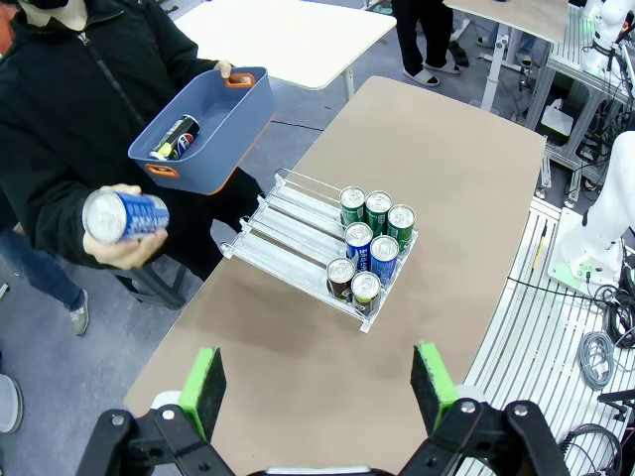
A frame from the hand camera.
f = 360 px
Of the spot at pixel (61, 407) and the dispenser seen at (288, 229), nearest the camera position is the dispenser seen at (288, 229).
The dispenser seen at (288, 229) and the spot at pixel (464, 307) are 0.434 m apart.
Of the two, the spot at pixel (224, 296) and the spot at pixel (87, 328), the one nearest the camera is the spot at pixel (224, 296).
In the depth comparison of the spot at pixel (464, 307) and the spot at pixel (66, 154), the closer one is the spot at pixel (66, 154).
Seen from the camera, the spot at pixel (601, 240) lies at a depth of 0.692 m.
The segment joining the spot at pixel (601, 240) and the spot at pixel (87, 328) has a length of 2.368 m.
